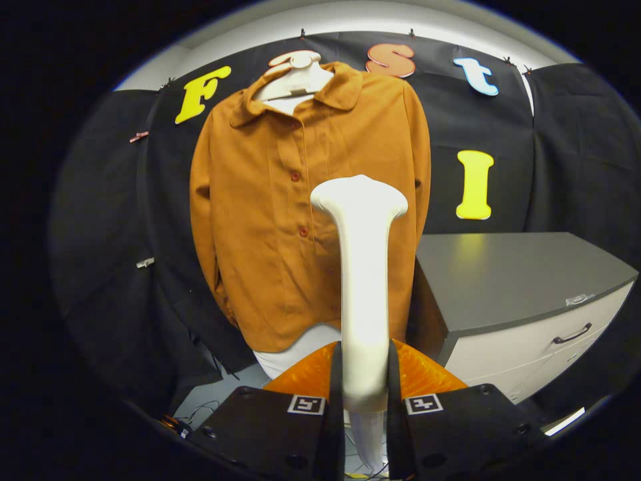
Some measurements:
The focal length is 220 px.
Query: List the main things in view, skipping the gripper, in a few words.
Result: orange-brown shirt, white handheld tool, drawer cabinet, colored letters, black backdrop
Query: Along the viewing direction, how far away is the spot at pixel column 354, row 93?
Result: 273 mm
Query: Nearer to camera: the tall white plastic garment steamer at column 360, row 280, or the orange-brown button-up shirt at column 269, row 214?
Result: The tall white plastic garment steamer
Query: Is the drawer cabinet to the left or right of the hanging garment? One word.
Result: Right
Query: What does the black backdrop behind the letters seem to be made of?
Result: It looks like black fabric hung up with clips.
